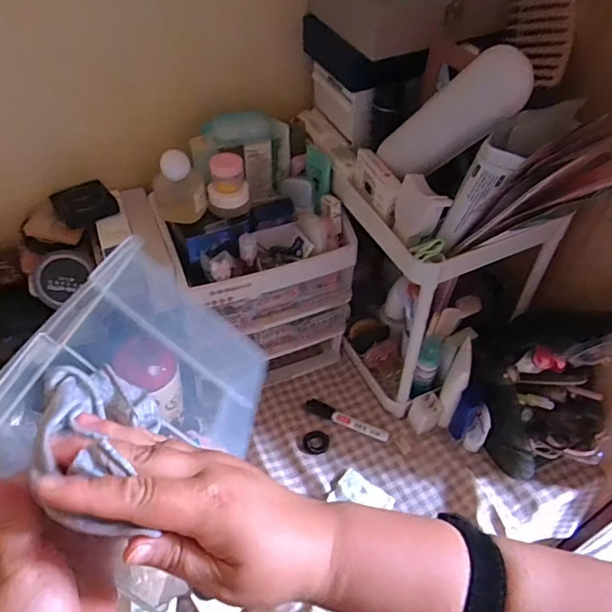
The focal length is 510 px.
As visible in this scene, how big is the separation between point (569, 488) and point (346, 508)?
20.79 inches

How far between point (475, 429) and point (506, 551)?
16.66 inches

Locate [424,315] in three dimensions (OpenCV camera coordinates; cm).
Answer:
(13.7, 1.1, 58.0)

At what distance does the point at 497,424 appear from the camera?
661 mm

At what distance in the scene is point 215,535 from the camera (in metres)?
0.241

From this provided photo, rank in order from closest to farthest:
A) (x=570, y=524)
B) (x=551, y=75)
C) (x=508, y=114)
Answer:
(x=508, y=114), (x=551, y=75), (x=570, y=524)

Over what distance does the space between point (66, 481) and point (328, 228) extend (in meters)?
0.465

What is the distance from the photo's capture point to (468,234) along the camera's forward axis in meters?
0.503

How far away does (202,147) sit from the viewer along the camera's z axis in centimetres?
60.7

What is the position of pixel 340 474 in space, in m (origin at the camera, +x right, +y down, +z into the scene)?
(0.047, 0.231, 0.693)

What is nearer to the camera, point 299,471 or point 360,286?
point 299,471

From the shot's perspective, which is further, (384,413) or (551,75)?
(384,413)

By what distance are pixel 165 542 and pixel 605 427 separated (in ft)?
2.058

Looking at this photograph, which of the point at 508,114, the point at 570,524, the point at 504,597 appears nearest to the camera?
the point at 504,597

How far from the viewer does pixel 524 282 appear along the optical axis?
0.657 metres

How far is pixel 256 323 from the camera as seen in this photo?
0.661 m

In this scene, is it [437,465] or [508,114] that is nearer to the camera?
[508,114]

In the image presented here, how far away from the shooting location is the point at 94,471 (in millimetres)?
238

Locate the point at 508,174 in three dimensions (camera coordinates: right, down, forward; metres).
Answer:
(0.177, -0.114, 0.440)

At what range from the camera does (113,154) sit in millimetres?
699

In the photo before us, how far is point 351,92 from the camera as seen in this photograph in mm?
600

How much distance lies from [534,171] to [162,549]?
0.403m

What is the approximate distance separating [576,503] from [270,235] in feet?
1.880
